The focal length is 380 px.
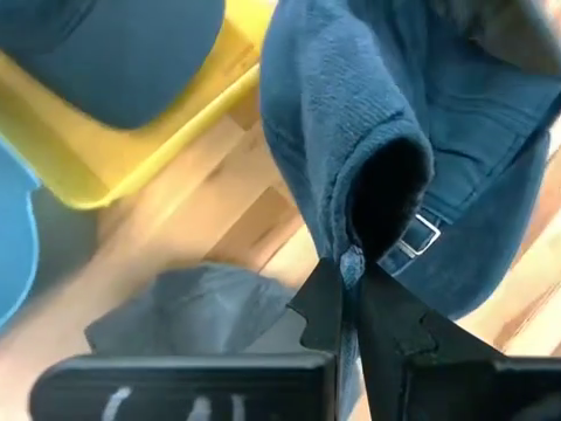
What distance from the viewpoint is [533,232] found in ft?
1.13

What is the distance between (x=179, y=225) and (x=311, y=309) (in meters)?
0.27

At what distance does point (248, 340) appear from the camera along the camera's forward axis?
307 millimetres

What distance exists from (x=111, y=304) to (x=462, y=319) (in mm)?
312

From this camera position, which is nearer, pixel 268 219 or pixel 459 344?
pixel 459 344

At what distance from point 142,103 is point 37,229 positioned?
0.12 metres

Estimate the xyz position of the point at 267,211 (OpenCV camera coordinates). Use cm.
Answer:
(-1.1, 0.1, 33.2)

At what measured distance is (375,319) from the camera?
7.4 cm

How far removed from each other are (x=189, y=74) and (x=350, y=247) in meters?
0.23

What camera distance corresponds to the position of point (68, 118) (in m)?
0.32

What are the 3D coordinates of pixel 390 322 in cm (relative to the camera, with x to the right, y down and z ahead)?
(2.0, 2.1, 6.8)

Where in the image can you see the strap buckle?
[416, 234]

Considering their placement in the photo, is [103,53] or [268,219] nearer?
[103,53]

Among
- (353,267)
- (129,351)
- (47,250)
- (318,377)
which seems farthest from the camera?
(129,351)

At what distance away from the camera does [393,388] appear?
0.213ft

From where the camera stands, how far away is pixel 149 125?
1.067 ft

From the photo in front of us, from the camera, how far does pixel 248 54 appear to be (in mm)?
328

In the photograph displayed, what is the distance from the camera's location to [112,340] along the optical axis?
30.5 cm
